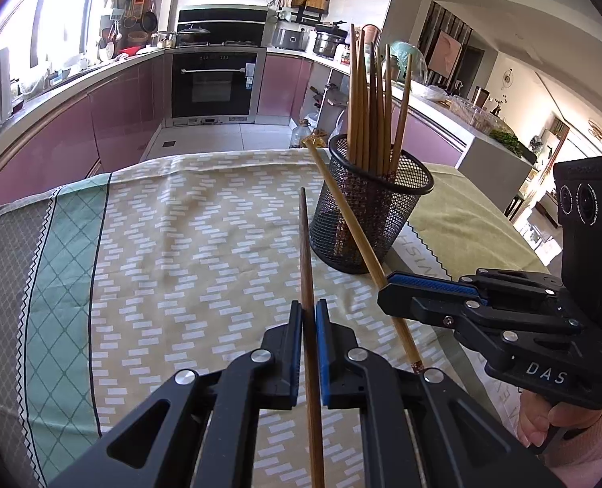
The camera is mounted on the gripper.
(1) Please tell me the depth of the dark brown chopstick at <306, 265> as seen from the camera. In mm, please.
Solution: 142mm
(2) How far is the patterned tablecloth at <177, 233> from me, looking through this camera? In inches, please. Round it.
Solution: 8in
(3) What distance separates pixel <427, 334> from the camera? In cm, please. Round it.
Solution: 18cm
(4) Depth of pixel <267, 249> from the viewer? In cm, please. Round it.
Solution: 22cm
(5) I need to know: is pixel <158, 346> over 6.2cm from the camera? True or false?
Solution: True
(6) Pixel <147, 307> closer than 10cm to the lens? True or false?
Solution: False
